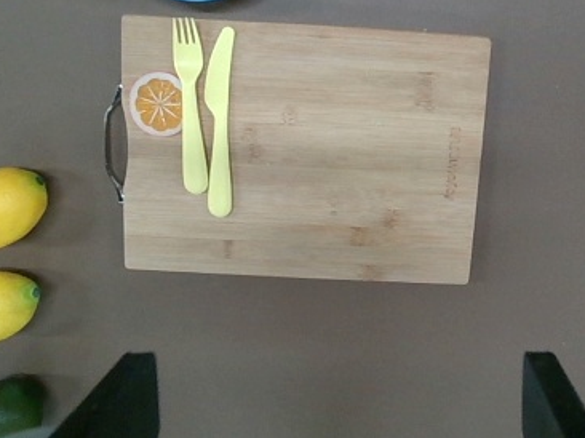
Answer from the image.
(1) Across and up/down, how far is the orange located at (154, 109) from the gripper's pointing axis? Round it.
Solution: Left: 19 cm and up: 5 cm.
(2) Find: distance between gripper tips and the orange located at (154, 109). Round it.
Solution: 44 cm.
